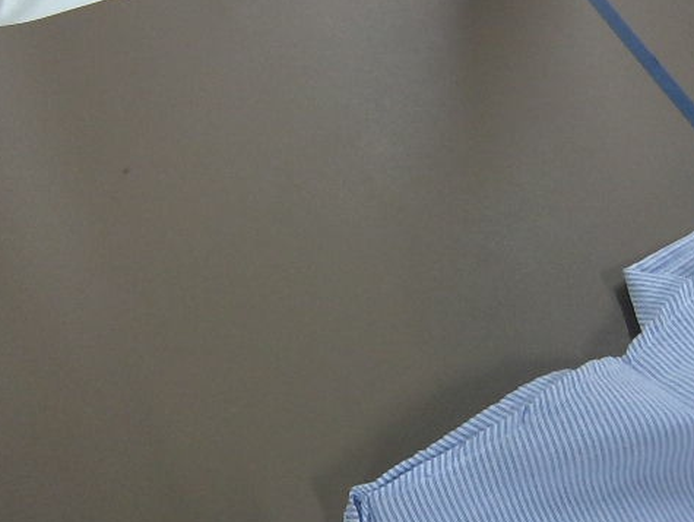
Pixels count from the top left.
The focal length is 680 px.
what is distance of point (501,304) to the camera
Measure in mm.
About 301 mm
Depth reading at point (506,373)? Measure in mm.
About 286 mm
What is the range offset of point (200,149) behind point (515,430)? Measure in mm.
About 72 mm
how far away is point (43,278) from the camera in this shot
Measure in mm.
About 307 mm
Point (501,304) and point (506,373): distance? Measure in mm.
About 32 mm
